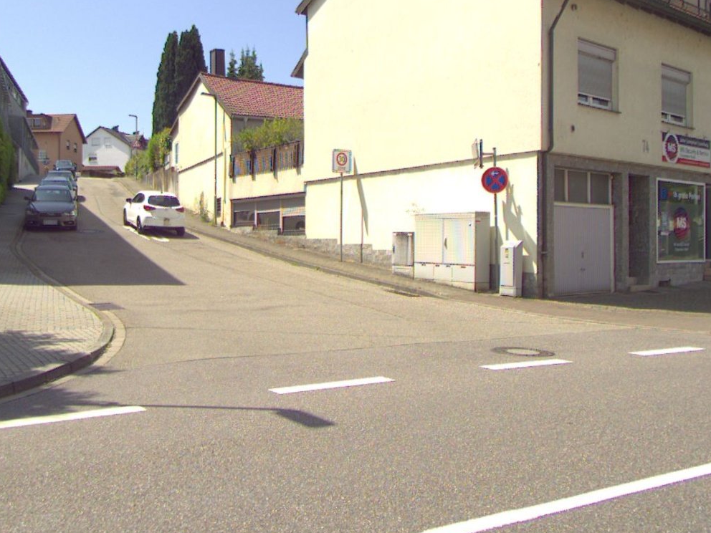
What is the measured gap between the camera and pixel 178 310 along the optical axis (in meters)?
11.7

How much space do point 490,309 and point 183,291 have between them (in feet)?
19.6

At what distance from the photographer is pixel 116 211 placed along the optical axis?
96.7 ft

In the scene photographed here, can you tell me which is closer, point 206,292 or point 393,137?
point 206,292

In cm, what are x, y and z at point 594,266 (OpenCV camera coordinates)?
(581, -3, 1892)

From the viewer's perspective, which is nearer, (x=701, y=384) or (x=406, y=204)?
(x=701, y=384)

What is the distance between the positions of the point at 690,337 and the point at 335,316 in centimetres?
556

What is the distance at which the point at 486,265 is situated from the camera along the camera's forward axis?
57.2 ft

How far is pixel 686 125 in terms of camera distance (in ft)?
70.7

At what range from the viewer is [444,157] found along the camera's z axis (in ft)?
60.5

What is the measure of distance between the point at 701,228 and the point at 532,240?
9.49m

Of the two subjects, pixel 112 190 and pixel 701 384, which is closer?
pixel 701 384

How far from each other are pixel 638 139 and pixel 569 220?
11.0ft

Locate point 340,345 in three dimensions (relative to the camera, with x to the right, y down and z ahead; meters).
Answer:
(-0.24, 1.03, 9.76)

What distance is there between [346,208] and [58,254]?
8.59 meters

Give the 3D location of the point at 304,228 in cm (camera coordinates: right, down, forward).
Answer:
(-171, -122, 2334)

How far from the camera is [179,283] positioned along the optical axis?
48.1 ft

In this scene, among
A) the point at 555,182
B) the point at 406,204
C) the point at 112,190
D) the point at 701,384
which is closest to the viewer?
the point at 701,384

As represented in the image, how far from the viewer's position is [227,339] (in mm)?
9879

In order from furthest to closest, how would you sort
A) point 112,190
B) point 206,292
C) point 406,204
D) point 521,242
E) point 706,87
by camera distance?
point 112,190 → point 706,87 → point 406,204 → point 521,242 → point 206,292

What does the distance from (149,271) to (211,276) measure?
1467mm

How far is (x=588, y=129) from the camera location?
17.9 m

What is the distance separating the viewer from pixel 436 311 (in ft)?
44.3
